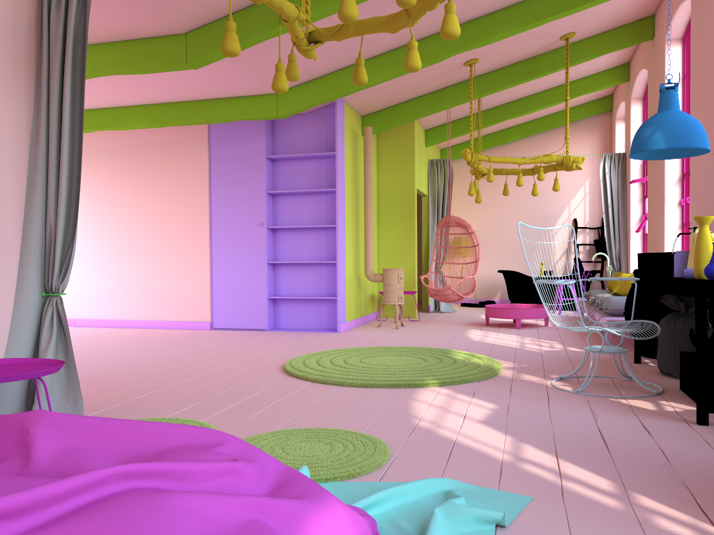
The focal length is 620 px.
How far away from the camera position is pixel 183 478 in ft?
5.26

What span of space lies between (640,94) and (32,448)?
33.9 ft

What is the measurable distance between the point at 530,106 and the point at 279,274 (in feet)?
17.3

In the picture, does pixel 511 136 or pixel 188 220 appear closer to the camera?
pixel 188 220

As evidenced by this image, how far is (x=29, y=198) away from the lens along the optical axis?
3673 millimetres

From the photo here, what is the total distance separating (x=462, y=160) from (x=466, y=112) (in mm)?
2520

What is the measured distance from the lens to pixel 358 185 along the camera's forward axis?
8.94 metres

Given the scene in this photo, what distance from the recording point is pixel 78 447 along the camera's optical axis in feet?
5.89

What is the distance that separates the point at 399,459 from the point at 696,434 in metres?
1.66

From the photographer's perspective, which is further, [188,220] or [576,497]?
[188,220]

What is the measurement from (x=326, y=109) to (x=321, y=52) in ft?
5.68

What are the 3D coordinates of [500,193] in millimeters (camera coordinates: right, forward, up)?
(2955, 12750, 1678)

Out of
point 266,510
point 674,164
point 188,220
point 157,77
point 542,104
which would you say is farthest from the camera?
point 542,104

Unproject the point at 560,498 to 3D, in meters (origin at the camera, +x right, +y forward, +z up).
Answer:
(0.80, 2.44, -0.88)

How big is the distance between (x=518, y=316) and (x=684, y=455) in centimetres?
540

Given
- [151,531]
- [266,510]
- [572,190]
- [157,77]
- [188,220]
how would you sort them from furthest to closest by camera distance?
[572,190] > [188,220] > [157,77] > [266,510] > [151,531]

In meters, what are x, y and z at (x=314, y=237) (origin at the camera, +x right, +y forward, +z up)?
(-0.57, 8.33, 0.50)

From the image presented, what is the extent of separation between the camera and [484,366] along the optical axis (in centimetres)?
516

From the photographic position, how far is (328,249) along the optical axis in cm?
829

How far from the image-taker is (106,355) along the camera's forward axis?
627cm

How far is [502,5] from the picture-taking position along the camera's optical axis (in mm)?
6531

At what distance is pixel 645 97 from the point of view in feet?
32.2

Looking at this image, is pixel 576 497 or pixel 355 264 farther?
pixel 355 264
